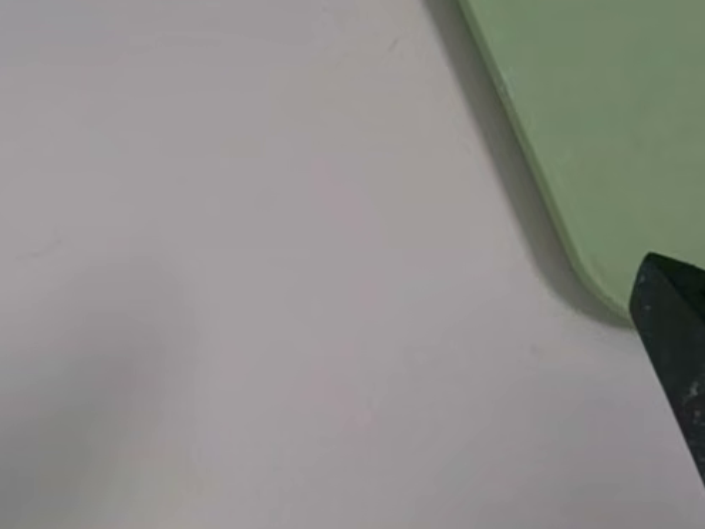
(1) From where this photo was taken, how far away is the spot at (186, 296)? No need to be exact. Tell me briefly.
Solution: Somewhere near 11 inches.
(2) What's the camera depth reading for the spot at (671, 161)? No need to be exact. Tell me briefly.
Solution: The depth is 12 inches.
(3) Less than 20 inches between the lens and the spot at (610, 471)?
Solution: Yes
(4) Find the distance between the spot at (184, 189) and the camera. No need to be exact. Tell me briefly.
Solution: I'd estimate 11 inches.
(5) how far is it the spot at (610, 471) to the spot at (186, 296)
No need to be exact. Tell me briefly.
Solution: I get 5 inches.
